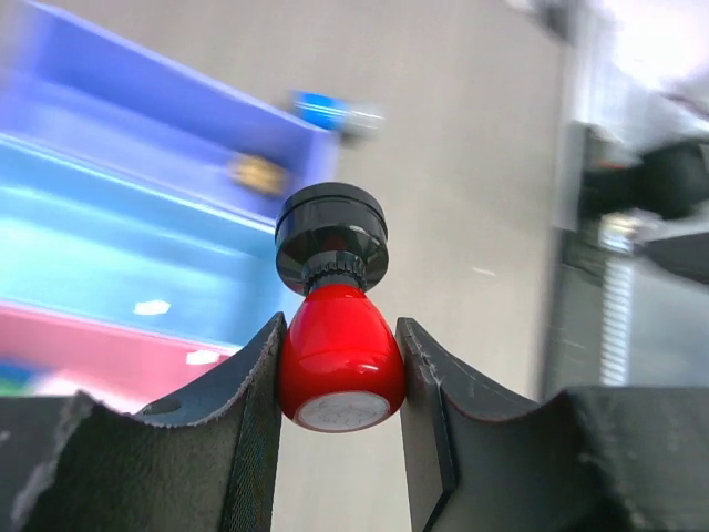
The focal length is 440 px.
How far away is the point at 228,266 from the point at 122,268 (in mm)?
68

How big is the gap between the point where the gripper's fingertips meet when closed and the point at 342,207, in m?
0.039

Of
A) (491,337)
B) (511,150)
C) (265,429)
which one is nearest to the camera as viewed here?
(265,429)

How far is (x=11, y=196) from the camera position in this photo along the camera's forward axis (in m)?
0.254

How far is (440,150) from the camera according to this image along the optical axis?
17.15 inches

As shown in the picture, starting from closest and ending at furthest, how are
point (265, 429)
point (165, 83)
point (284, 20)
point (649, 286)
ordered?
point (265, 429) → point (165, 83) → point (284, 20) → point (649, 286)

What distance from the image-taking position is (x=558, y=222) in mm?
516

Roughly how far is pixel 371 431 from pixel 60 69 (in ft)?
1.093

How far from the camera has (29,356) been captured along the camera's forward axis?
0.813 ft

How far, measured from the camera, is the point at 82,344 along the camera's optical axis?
26.2cm

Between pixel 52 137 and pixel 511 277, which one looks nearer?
pixel 52 137

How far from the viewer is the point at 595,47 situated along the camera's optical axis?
604mm

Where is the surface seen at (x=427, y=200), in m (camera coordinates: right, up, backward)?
(0.069, 0.066, -0.418)

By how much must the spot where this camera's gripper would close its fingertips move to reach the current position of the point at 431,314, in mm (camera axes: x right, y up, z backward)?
(74, -24, -254)

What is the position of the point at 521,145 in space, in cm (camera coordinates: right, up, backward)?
(19.1, 14.1, -49.9)

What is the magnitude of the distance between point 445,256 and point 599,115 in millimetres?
350

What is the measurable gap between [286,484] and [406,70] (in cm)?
38.3

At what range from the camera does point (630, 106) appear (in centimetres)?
62.8

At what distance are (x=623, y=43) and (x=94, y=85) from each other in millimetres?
708

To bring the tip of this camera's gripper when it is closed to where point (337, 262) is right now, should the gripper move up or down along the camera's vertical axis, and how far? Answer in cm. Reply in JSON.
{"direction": "up", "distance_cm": 2.0}

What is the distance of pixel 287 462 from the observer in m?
0.320

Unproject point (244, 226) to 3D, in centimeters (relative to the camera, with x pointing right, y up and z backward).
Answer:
(-6.6, 2.5, -25.9)

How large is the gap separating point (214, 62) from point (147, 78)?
0.286 ft

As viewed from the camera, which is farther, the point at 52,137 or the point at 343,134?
the point at 343,134

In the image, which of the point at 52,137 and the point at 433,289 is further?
the point at 433,289

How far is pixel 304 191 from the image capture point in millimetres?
159

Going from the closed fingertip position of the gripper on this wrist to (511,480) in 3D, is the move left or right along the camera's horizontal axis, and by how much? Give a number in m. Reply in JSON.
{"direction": "right", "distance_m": 0.023}
